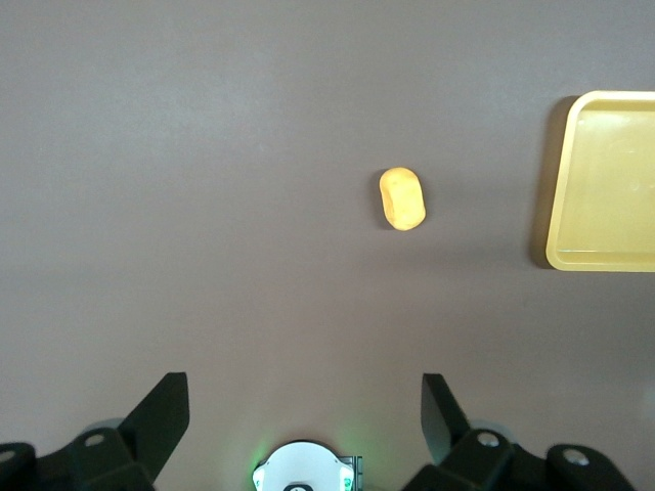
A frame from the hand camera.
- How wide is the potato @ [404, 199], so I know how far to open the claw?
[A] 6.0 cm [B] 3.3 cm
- A
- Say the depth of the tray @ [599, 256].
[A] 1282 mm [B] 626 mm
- B
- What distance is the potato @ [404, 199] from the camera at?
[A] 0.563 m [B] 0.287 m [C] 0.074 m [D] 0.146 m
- A
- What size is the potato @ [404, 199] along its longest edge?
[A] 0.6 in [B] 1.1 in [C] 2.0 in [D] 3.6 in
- D
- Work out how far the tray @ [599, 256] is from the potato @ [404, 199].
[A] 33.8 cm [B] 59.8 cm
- A
